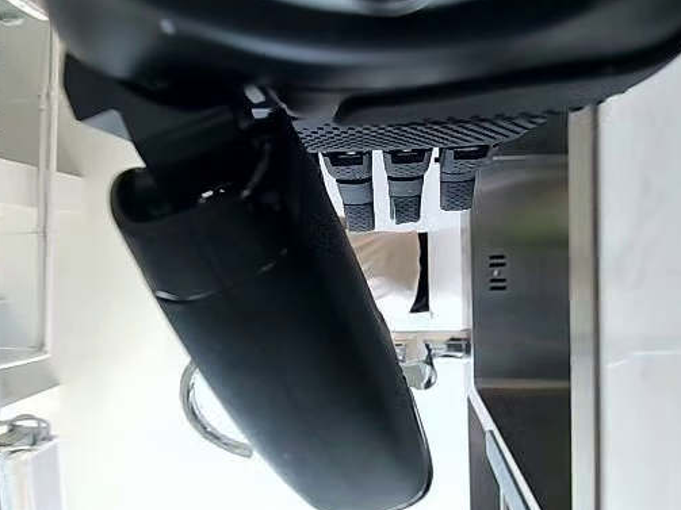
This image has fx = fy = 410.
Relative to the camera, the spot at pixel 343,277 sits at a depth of 2.7 inches.
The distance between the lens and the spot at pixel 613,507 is 6.8 inches.
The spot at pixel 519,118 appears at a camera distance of 2.5 inches.
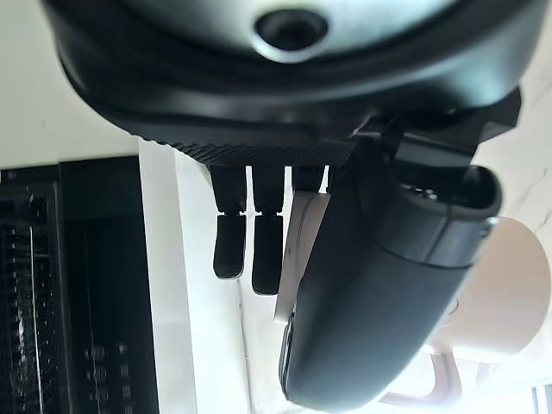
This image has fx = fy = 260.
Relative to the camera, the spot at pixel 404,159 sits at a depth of 2.2 inches.
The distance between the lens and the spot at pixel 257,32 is 1.8 inches.
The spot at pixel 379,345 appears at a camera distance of 3.1 inches.
